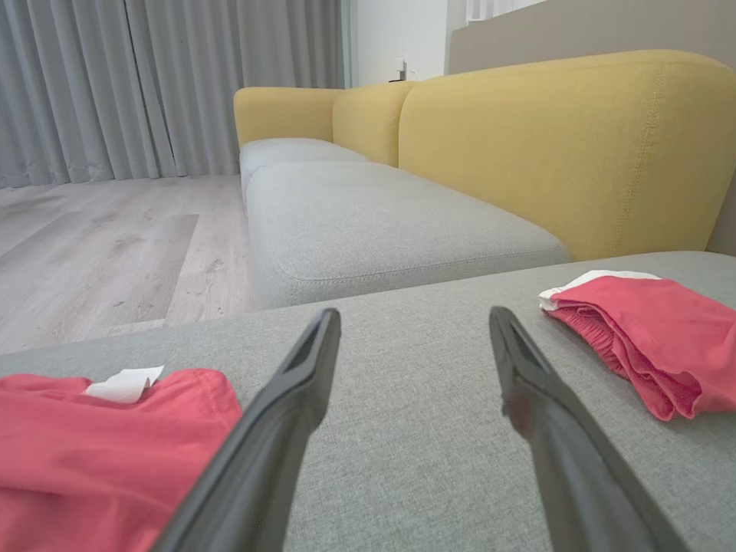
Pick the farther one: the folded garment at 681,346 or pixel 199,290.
pixel 199,290

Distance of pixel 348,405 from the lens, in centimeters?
23 centimeters

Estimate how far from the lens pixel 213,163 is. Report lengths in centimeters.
333 centimeters

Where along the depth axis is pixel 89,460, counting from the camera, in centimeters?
15 centimeters

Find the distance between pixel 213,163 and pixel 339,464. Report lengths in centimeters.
354 centimeters

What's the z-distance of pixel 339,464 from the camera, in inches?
8 inches

